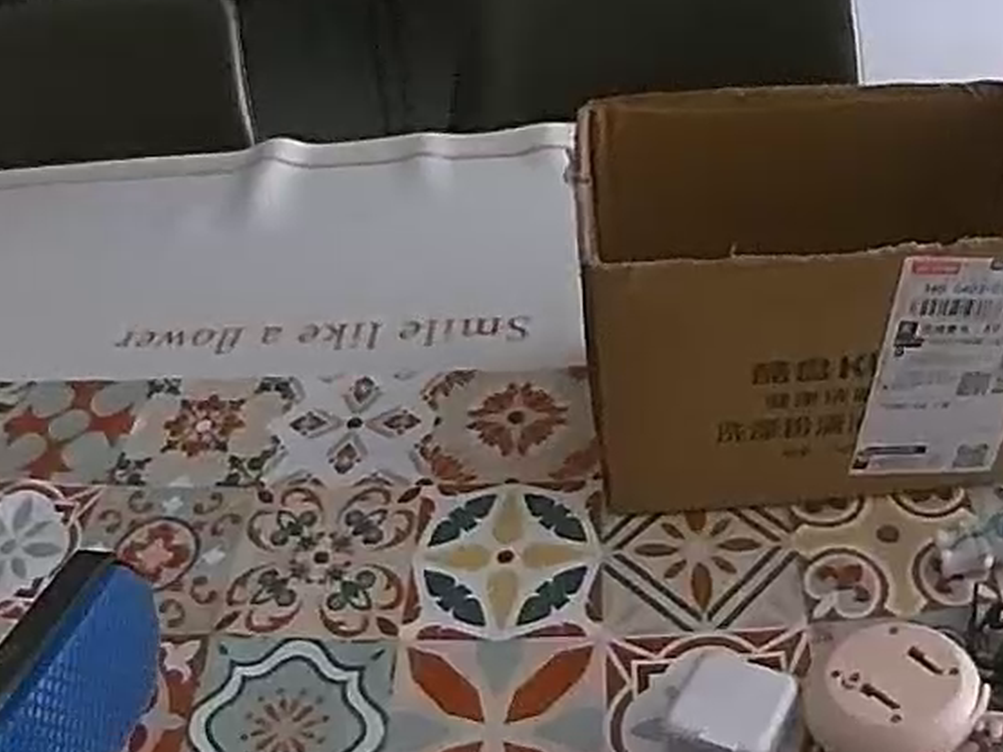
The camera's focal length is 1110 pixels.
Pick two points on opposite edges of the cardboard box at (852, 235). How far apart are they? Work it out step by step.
Physical span ≈ 20.3 cm
Edges: (843, 89), (868, 494)
Apparent span = sqrt((868 - 843)^2 + (494 - 89)^2) = 406 px
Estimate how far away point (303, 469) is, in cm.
55.0
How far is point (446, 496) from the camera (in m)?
0.531
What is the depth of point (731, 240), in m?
0.592
